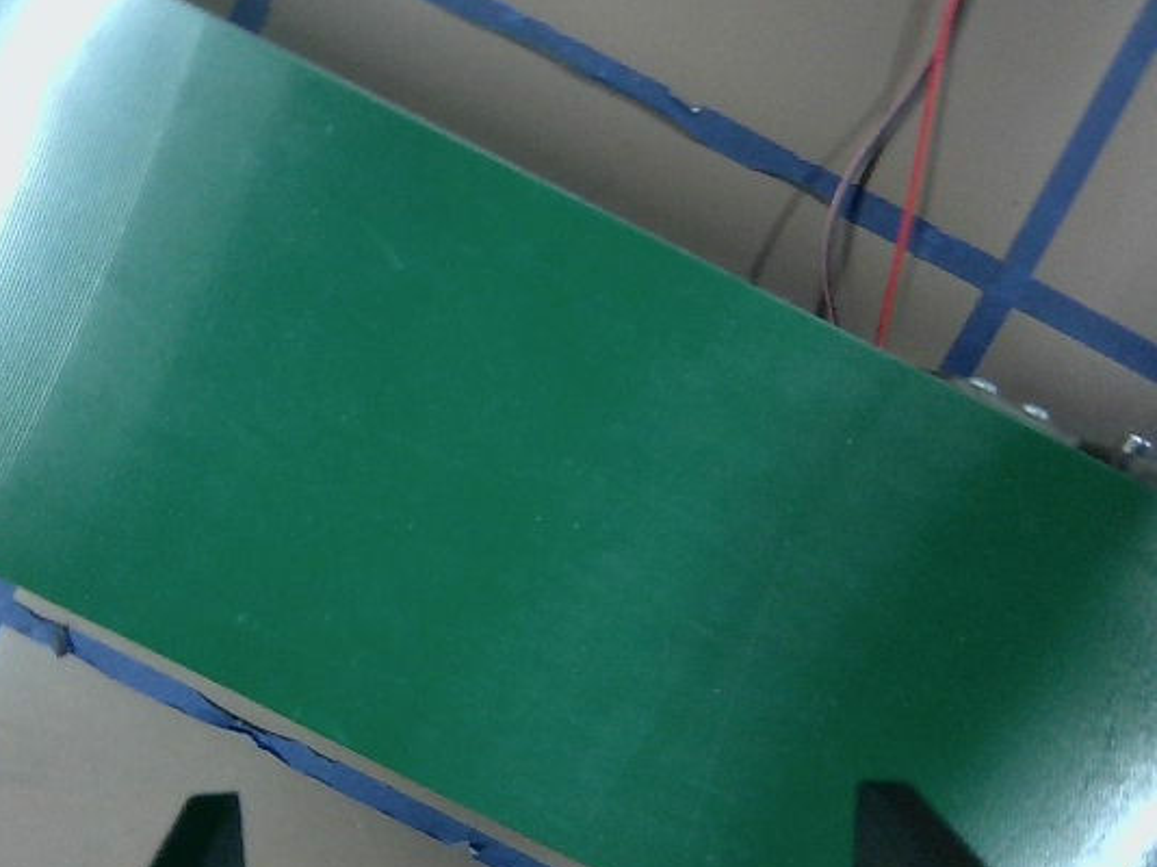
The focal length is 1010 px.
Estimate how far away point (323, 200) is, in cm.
23.4
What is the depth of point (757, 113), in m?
0.291
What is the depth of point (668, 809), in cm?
25.6
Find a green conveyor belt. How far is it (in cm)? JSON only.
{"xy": [148, 317], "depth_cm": 24.2}
